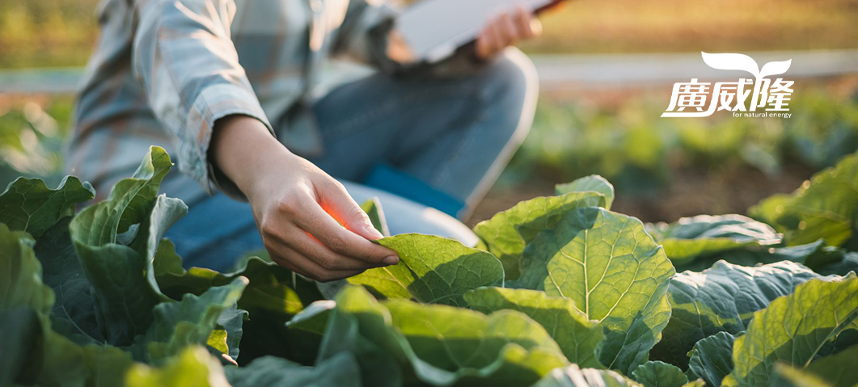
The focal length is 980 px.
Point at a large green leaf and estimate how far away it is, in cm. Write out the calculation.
Pixel: (124, 248)
Edge pixels: (111, 342), (150, 149)
Size in the image = sqrt((150 - 111)**2 + (342 - 149)**2) = 197 px
Real size ~ 19.0 cm
Depth = focal length * real size / size in the image = 980 * 19.0 / 197 = 94.5 cm
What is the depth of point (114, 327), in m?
0.950
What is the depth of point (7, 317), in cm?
81.1
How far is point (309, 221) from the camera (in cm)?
97.7
